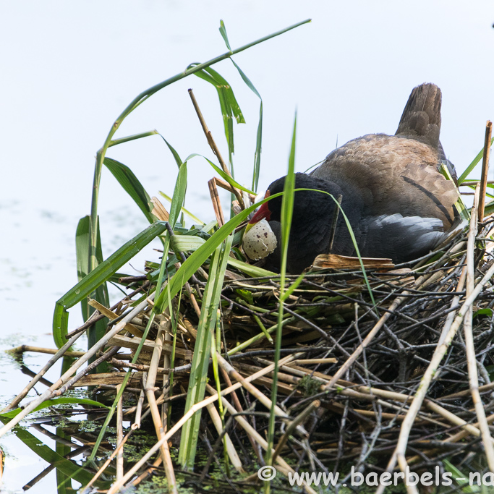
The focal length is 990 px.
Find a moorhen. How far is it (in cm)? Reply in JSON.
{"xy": [373, 193], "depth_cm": 112.5}
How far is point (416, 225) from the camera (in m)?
1.043
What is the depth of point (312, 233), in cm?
107.8
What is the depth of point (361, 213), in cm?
111.0
